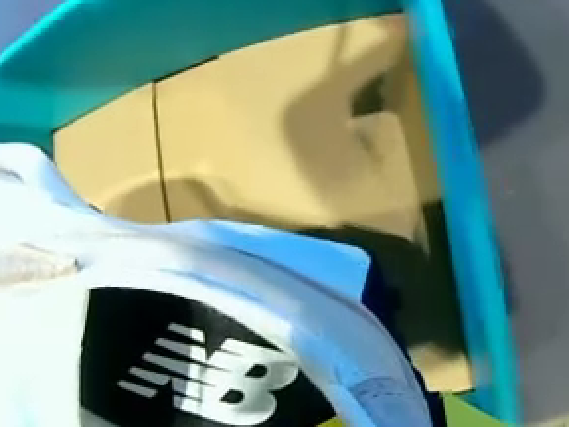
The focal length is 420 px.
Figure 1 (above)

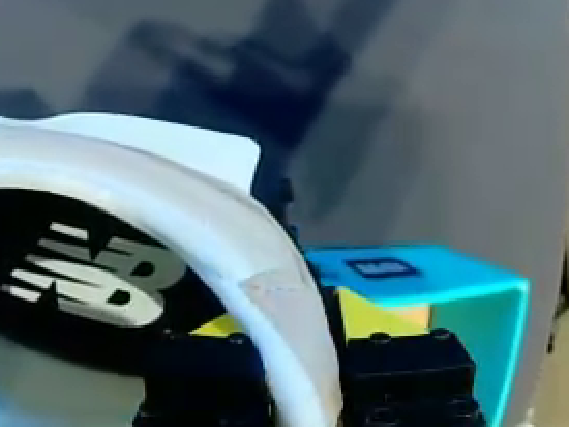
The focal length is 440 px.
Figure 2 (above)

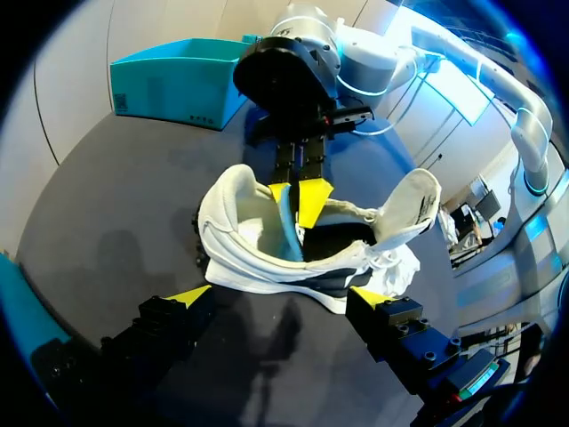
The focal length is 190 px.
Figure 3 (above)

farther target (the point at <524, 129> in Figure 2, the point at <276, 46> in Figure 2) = The point at <524, 129> in Figure 2
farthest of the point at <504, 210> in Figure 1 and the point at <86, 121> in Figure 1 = The point at <86, 121> in Figure 1
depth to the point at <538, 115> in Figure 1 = 9.6 inches
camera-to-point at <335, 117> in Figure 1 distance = 11.3 inches
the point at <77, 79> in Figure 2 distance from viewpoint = 13.6 inches
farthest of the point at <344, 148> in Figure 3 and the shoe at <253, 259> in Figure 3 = The point at <344, 148> in Figure 3
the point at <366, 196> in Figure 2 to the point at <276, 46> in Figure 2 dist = 6.8 inches
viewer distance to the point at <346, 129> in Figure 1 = 11.2 inches
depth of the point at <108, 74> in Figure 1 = 12.1 inches
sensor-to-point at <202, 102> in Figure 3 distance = 10.5 inches
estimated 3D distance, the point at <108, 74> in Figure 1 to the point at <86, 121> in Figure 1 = 3.3 inches
